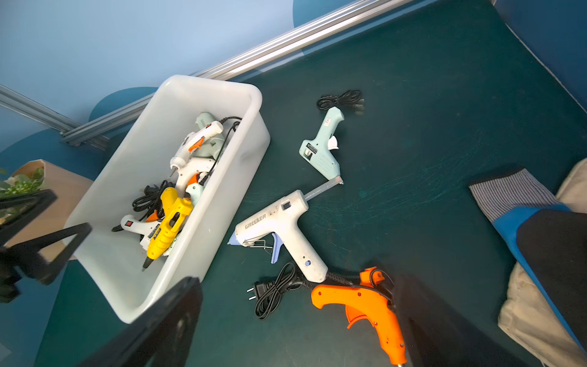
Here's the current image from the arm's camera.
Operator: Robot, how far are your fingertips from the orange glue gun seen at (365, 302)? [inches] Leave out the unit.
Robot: 9.9
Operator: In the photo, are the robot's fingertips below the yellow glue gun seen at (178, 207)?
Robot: yes
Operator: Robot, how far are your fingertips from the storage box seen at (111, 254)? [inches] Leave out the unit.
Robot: 17.6
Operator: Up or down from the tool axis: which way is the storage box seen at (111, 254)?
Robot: down
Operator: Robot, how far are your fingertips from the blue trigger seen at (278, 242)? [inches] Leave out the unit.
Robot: 11.1
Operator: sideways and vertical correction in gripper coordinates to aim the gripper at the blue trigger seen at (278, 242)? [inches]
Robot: 1.2 to the left, 7.1 down
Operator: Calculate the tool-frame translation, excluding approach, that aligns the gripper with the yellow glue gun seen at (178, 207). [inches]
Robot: 8.6 to the left, 5.4 down
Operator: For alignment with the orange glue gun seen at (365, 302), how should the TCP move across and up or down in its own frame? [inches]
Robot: 4.0 to the right, 7.7 down
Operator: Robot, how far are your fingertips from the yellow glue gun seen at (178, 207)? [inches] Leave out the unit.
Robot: 14.3
